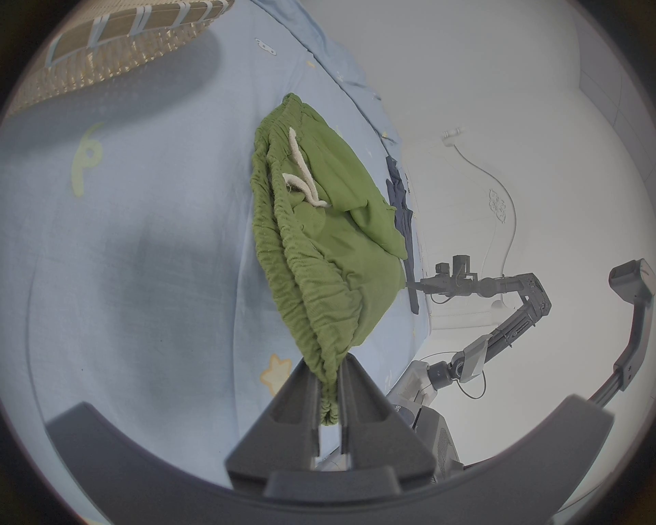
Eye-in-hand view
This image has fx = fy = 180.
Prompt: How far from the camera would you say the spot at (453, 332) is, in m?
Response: 0.821 m.

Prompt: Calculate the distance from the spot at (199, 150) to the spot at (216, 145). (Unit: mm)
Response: 17 mm.

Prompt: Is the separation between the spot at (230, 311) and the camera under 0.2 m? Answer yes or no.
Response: Yes.

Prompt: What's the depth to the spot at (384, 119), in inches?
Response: 26.4 in.

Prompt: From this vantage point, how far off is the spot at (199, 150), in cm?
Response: 10.6 cm.

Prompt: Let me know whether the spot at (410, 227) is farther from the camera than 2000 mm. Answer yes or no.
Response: No.

